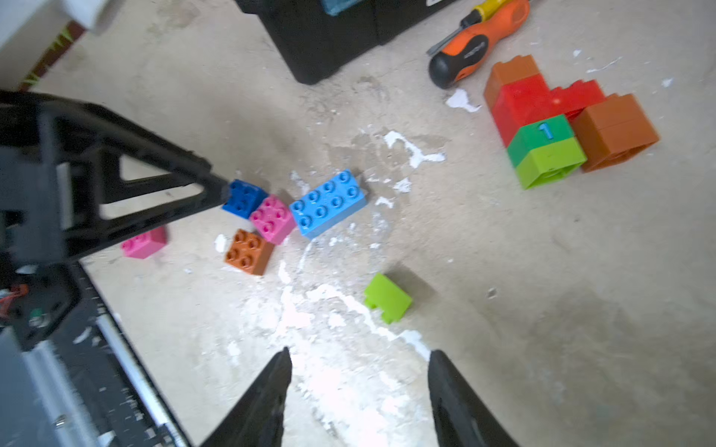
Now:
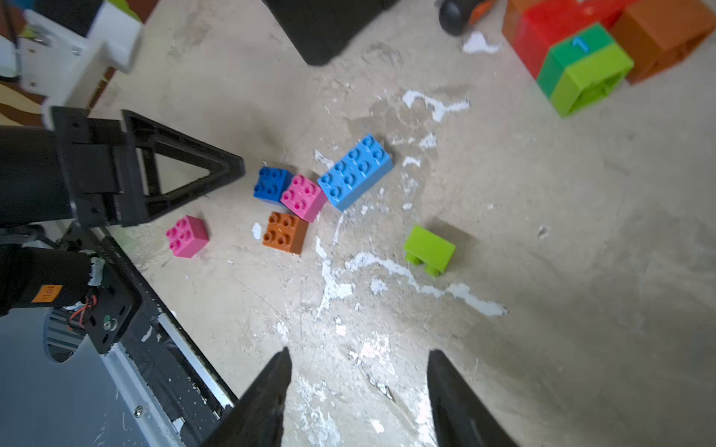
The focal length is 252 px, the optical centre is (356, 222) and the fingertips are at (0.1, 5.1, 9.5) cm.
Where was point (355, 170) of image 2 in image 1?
[329, 203]
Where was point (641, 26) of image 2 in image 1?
[597, 128]
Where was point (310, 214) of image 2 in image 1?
[278, 237]
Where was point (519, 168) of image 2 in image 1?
[480, 229]
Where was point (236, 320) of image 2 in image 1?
[185, 334]
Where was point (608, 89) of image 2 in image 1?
[564, 174]
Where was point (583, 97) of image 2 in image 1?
[543, 177]
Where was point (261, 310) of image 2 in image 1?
[214, 327]
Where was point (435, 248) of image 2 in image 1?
[394, 299]
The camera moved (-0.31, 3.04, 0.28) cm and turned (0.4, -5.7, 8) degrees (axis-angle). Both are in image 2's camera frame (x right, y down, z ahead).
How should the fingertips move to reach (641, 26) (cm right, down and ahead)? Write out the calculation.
Same point in image 1: (597, 128)
Lens distortion: small, but non-square pixels can throw off triangulation
Depth by eye ~ 16.4 cm
Right of the camera ~ 18.7 cm
Down from the camera ~ -11.9 cm
From the fingertips = (right, down, depth) - fingertips = (18.7, -11.9, 16.4) - (0.1, 5.1, 9.5) = (18.6, -17.0, 6.9) cm
Is that point where the fingertips would close? no
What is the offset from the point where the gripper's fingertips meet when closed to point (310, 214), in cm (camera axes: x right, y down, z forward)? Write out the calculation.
Same point in image 1: (278, 237)
Lens distortion: small
Corrected for the turn = (278, 237) rotated by (-0.4, 5.7, -8) degrees = (307, 247)
Disparity in y = 247 - 214 = 33 px
Pixels from centre = 247 - 222 = 25 px
Depth = (focal length * move down - pixels from centre * move ahead) / disparity = (252 * 3.04 - 25 * 0.28) / 33 = (766.08 - 7) / 33 = 759.08 / 33 = 23.0 cm
Right of the camera = (x - centre x) * depth / focal length = (310 - 356) * 23.0 / 252 = -4.2 cm
Down from the camera = (y - centre y) * depth / focal length = (214 - 222) * 23.0 / 252 = -0.7 cm
From the fingertips = (right, down, depth) - fingertips = (-4.2, -0.7, 23.0) - (0.1, 5.1, 9.5) = (-4.3, -5.8, 13.5) cm
Is that point where the fingertips would close? no
